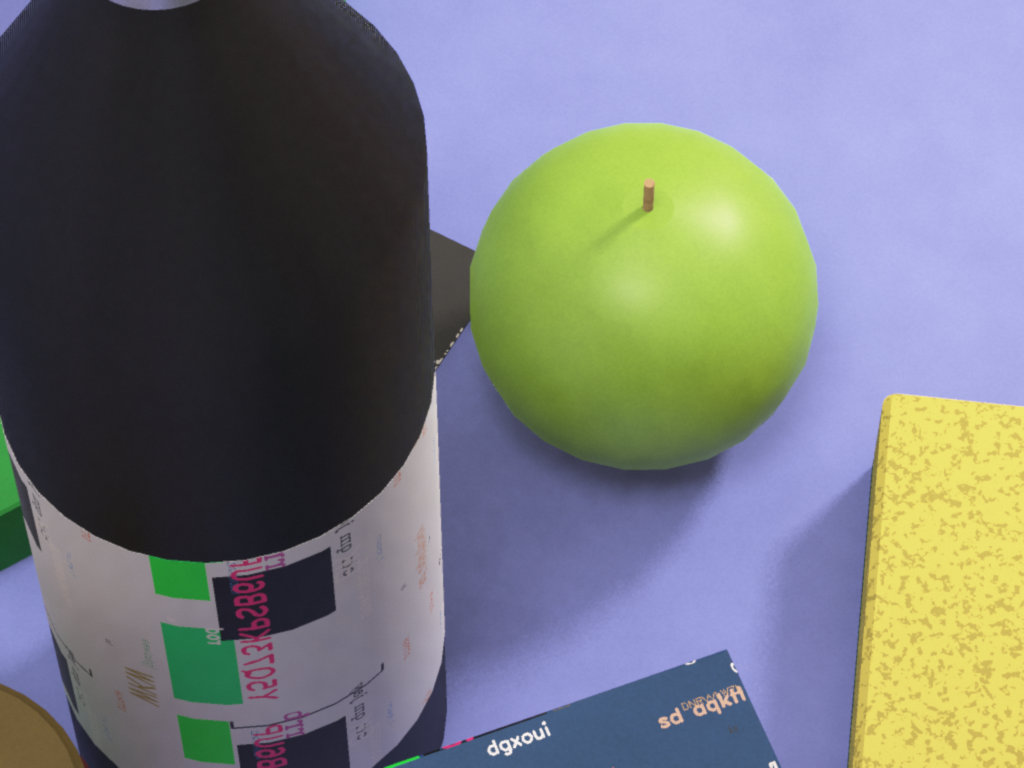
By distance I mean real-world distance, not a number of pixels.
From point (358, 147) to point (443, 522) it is 26 centimetres.
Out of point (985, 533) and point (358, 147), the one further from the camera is point (985, 533).
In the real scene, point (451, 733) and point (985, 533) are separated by 13 centimetres, point to point.
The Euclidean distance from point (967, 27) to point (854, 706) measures 21 centimetres.
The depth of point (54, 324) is 66 centimetres.
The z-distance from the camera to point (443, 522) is 90 centimetres.
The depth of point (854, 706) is 86 centimetres.
